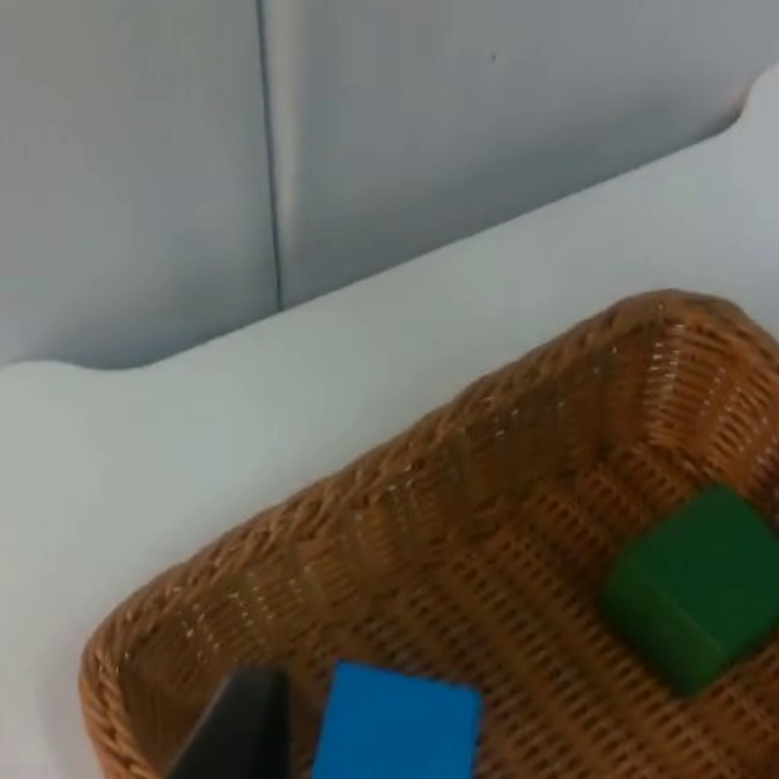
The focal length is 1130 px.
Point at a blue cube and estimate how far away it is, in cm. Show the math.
Location: (392, 759)
Opposite edges: (316, 750), (471, 778)
Size in pixels = √((471 - 316)² + (778 - 750)²) = 158 px
True size ≈ 5.0 cm
Distance = focal length · true size / size in pixels = 1130 · 5.0 / 158 = 35.8 cm
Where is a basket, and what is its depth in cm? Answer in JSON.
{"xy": [370, 493], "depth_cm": 41.7}
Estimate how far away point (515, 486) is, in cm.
46.5
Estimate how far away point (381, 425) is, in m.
0.503
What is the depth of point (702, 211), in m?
0.569
